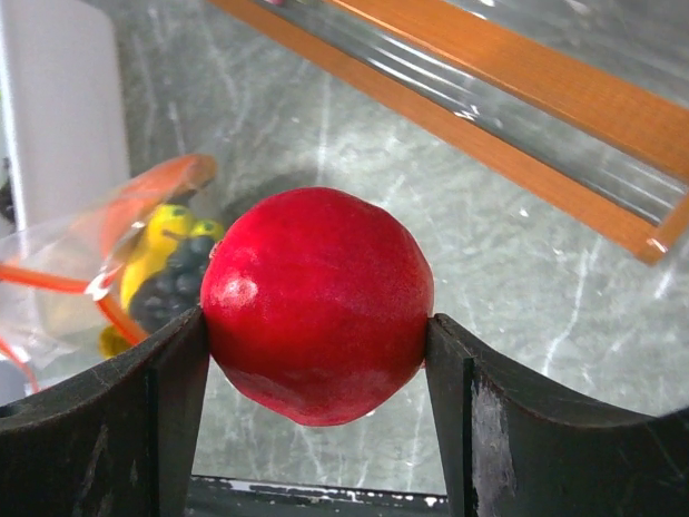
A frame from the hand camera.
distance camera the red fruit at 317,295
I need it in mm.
124 mm.

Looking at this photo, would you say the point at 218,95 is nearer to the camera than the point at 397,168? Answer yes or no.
No.

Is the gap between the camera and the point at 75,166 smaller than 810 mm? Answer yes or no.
Yes.

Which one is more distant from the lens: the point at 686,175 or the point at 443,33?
The point at 443,33.

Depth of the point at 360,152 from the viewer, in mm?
415 mm.

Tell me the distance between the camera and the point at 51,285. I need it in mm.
305 mm.

